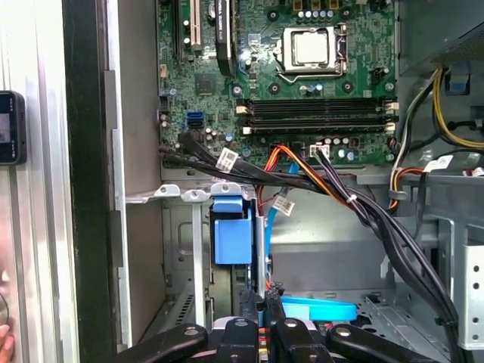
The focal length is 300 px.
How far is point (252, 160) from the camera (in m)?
0.310
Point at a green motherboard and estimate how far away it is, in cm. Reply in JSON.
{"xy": [193, 86], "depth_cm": 30.9}
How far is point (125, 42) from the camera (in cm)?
21.9
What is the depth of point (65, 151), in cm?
33.2
